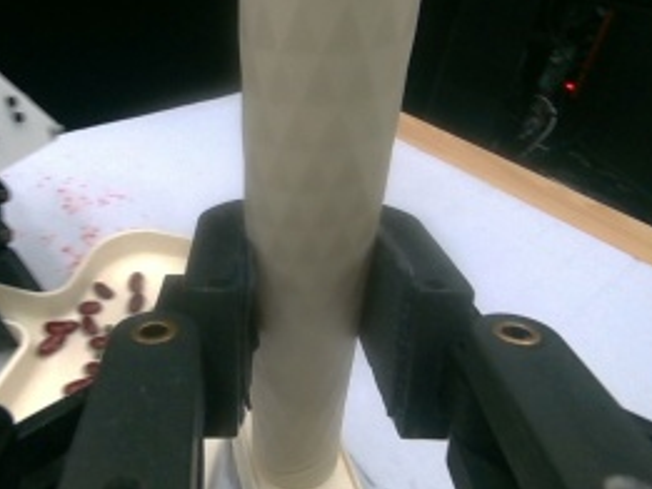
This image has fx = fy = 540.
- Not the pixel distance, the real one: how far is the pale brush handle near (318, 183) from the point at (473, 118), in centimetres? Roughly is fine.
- 154 centimetres
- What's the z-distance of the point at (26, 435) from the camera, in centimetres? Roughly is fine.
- 6 centimetres
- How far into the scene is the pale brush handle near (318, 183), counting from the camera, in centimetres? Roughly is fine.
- 8 centimetres
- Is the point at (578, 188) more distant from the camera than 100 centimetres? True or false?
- true
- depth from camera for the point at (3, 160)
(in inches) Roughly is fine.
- 8 inches
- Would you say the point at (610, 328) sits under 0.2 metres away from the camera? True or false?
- false
